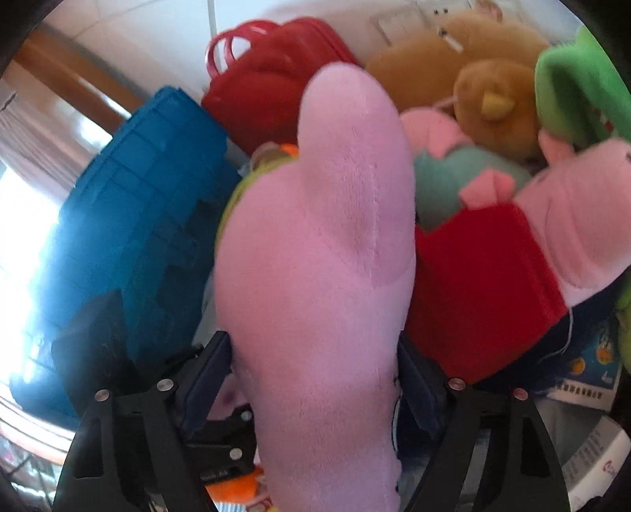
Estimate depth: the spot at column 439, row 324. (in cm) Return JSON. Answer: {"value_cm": 12.0}
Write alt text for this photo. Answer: A black gripper holds a pink plush item above a pile of colorful stuffed toys, with a blue crate to the left.
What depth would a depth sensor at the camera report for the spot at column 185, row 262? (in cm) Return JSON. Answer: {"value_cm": 33.2}
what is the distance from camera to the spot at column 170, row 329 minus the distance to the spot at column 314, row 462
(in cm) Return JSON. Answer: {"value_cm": 22.9}
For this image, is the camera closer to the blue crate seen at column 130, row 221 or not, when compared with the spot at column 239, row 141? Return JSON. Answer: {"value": true}
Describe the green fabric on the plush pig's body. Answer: The fabric on the plush pig's body is red, not green.
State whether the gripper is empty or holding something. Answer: Holding a pink plush
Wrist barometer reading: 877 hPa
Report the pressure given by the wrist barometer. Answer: The wrist barometer reads 877 hPa.
